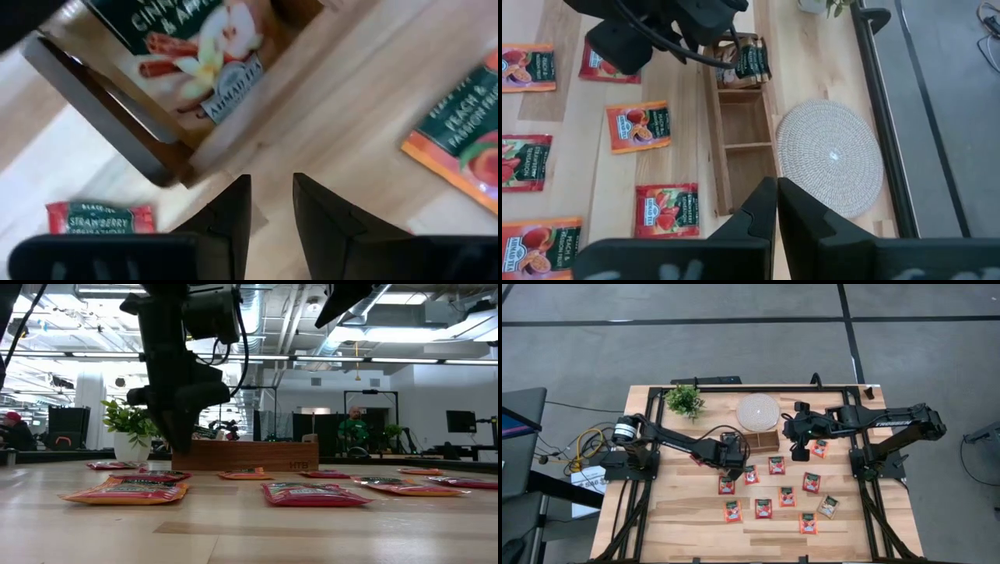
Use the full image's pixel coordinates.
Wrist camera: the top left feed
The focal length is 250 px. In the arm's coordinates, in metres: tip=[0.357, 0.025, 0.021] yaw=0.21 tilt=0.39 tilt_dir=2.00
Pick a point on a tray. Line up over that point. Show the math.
Tray: pixel (117, 116)
Where the gripper would land: (273, 179)
Gap right in the picture ≈ -0.051 m
Gap up in the picture ≈ 0.026 m
Picture right, in the arm's axes = (cos(yaw), sin(yaw)) = (cos(0.21), sin(0.21)) = (0.978, 0.208)
Picture up, in the arm's axes = (-sin(yaw), cos(yaw)) = (-0.208, 0.978)
Move = gap right × picture right + gap up × picture up = -0.051 × (0.978, 0.208) + 0.026 × (-0.208, 0.978) = (-0.055, 0.015) m
New position = tip + move = (0.357, 0.025) + (-0.055, 0.015) = (0.302, 0.040) m
Distance to move = √((-0.055)² + 0.015²) = 0.057 m
Lined up already (within 0.02 m)? 0.057 ≥ 0.02, so no
